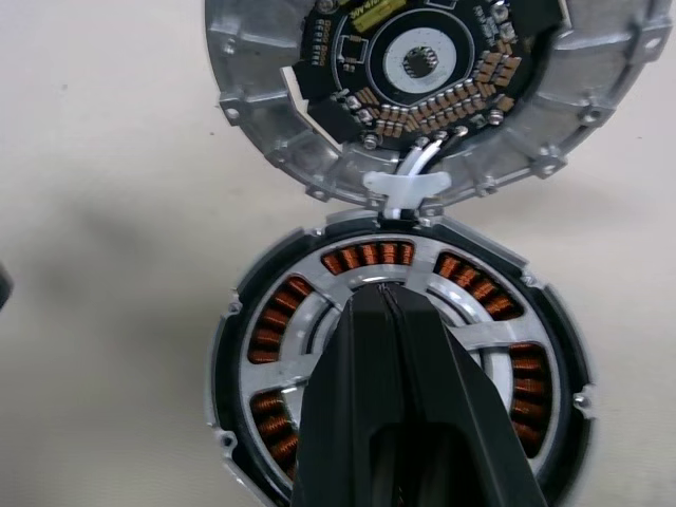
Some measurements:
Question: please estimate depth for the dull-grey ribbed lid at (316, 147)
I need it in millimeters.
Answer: Approximately 109 mm.

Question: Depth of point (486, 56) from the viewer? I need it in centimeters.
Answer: Approximately 9.1 cm.

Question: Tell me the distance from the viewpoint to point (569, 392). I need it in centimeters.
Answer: 9.9 cm, roughly.

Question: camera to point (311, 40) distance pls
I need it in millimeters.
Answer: That's 89 mm.

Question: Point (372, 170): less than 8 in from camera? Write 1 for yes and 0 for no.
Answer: 1

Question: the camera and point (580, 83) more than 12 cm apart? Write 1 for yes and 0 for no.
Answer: 0

